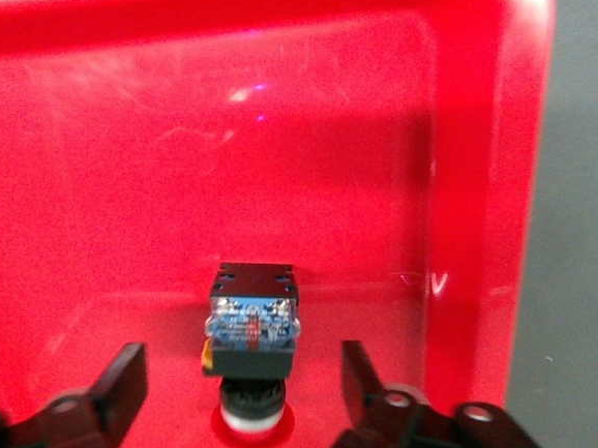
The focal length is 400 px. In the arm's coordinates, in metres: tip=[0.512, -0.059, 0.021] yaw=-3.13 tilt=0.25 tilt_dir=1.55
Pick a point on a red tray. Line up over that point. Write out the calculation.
Red tray: pixel (148, 126)
Where the gripper would land: (244, 373)
Gap right in the image: about -0.036 m
Gap up in the image: about 0.097 m
Image right, in the arm's axes = (cos(yaw), sin(yaw)) = (cos(-3.13), sin(-3.13)) = (-1.000, -0.012)
Image up, in the arm's axes = (-sin(yaw), cos(yaw)) = (0.012, -1.000)
Move = gap right * image right + gap up * image up = -0.036 * (-1.000, -0.012) + 0.097 * (0.012, -1.000) = (0.037, -0.097) m
Target = tip + move = (0.512, -0.059) + (0.037, -0.097) = (0.549, -0.156) m
Length of the move = sqrt(0.037^2 + (-0.097)^2) = 0.104 m
Lined up before the move (within 0.02 m)? 0.104 >= 0.02, so no
